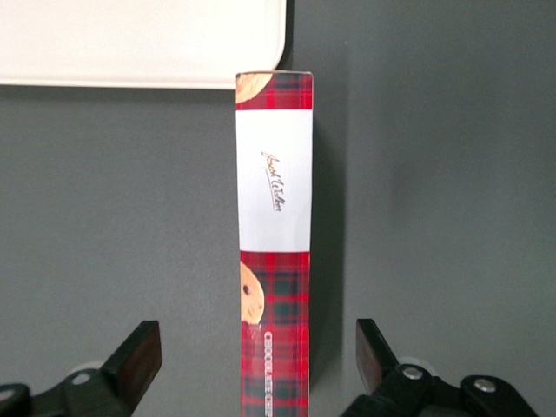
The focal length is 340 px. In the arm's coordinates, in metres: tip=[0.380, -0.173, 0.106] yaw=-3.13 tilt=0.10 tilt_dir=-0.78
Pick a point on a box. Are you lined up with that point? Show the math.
Box: at (274, 234)
Spot straight below the gripper: (259, 308)
Gap right in the picture ≈ 0.007 m
Gap up in the picture ≈ 0.040 m
Picture right, in the arm's axes = (cos(yaw), sin(yaw)) = (cos(-3.13), sin(-3.13)) = (-1.000, -0.012)
Picture up, in the arm's axes = (-sin(yaw), cos(yaw)) = (0.012, -1.000)
Move = gap right × picture right + gap up × picture up = 0.007 × (-1.000, -0.012) + 0.040 × (0.012, -1.000) = (-0.007, -0.040) m
New position = tip + move = (0.380, -0.173) + (-0.007, -0.040) = (0.373, -0.213) m
Length of the move = √((-0.007)² + (-0.040)²) = 0.041 m
Lined up (within 0.02 m)? 0.041 ≥ 0.02, so no
